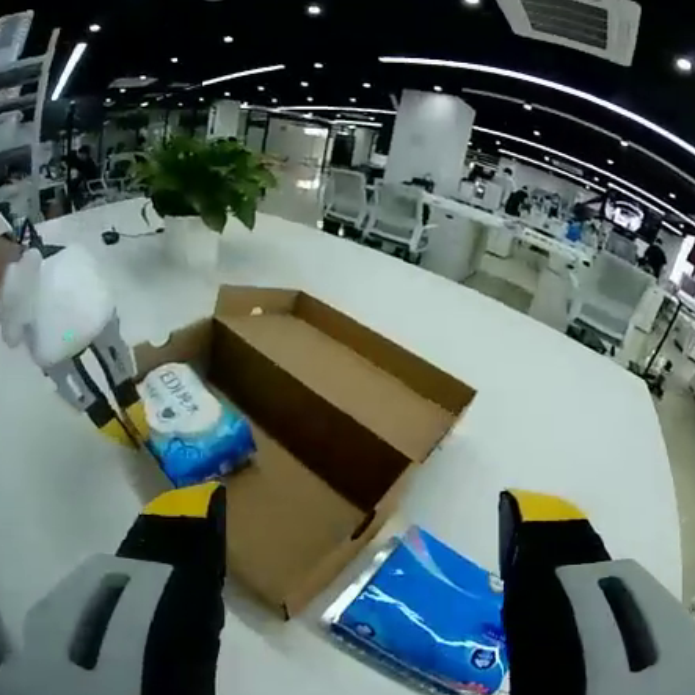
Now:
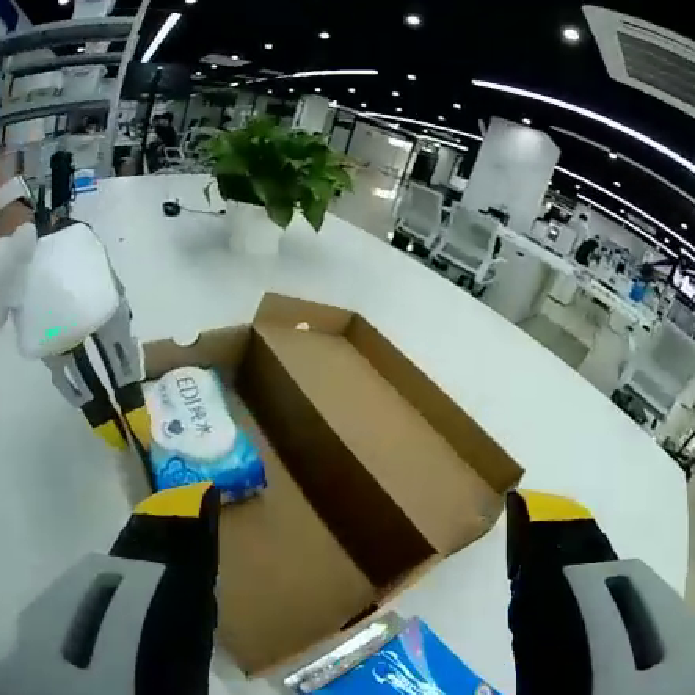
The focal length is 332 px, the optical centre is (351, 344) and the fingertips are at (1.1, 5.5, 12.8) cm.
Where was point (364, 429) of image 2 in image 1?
[331, 382]
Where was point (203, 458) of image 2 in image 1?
[198, 432]
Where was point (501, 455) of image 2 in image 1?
[453, 383]
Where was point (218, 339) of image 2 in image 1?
[187, 335]
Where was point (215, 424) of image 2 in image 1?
[201, 403]
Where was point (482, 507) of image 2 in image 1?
[443, 425]
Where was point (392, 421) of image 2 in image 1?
[354, 373]
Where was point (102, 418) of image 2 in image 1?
[106, 417]
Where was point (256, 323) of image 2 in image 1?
[217, 314]
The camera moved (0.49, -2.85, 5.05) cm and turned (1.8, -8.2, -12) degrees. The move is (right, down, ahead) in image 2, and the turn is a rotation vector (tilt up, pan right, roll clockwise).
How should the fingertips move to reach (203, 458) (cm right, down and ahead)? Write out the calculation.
In image 1: (198, 432)
Lens distortion: too large to triangulate
Depth by eye: about 23.5 cm
Right of the camera: about -11.8 cm
Down from the camera: about 9.2 cm
From the fingertips = (right, down, depth) - fingertips = (-11.8, 9.2, 23.5) - (1.1, 5.5, 12.8) = (-12.9, 3.7, 10.7) cm
Would the fingertips close on that exact spot? no
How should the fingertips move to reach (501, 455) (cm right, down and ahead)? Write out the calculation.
In image 1: (453, 383)
Lens distortion: too large to triangulate
Depth by eye: about 31.0 cm
Right of the camera: about 15.8 cm
Down from the camera: about 11.8 cm
From the fingertips = (right, down, depth) - fingertips = (15.8, 11.8, 31.0) - (1.1, 5.5, 12.8) = (14.7, 6.3, 18.2) cm
Would the fingertips close on that exact spot? no
